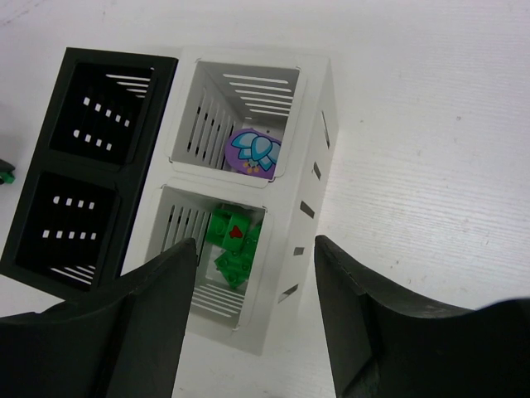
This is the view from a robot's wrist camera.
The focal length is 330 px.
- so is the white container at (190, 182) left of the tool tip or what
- yes
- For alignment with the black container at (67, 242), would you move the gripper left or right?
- left
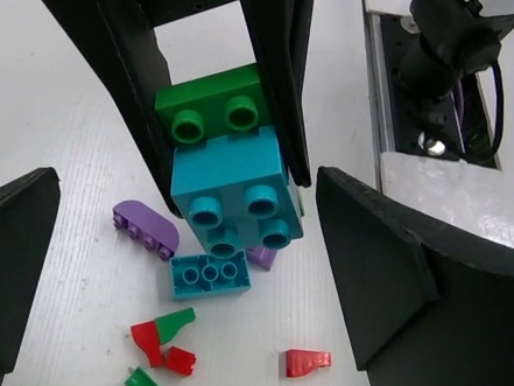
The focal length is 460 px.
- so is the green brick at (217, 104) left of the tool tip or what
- no
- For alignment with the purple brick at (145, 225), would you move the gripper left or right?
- left
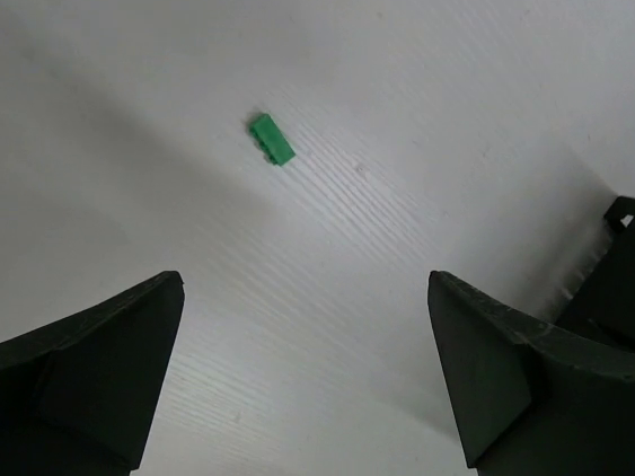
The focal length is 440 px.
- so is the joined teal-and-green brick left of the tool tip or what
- yes
